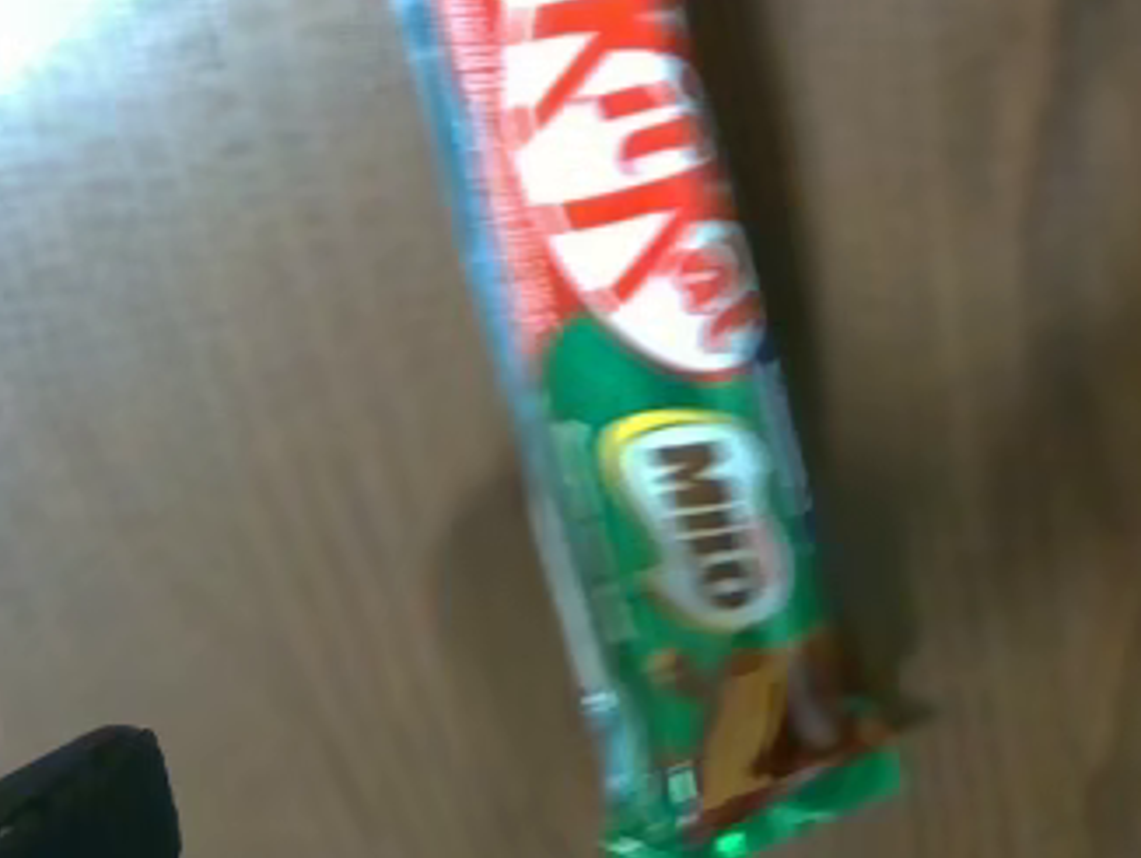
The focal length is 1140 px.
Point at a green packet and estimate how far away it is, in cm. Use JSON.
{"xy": [733, 726], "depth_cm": 12.3}
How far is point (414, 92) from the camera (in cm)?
11.9
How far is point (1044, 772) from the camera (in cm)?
16.2
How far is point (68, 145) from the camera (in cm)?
11.6
